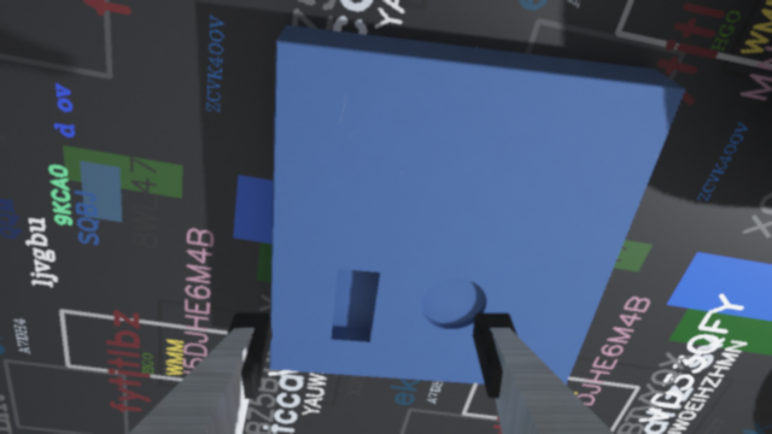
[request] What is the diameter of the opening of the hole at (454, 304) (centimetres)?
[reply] approximately 2.7 centimeters
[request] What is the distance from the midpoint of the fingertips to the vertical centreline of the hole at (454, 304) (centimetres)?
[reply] approximately 6.9 centimeters
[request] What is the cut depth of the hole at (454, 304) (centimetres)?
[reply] approximately 0.3 centimeters
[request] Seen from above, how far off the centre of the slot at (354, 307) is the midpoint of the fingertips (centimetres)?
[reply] approximately 6.2 centimeters
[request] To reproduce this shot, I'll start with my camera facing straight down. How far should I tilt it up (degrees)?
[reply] approximately 31°
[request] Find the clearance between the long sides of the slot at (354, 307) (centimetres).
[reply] approximately 1.7 centimeters
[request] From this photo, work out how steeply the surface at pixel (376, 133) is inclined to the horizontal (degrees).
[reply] approximately 0°
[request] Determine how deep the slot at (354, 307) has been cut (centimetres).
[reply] approximately 0.8 centimeters
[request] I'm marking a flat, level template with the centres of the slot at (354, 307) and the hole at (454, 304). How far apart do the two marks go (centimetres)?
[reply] approximately 4.1 centimeters
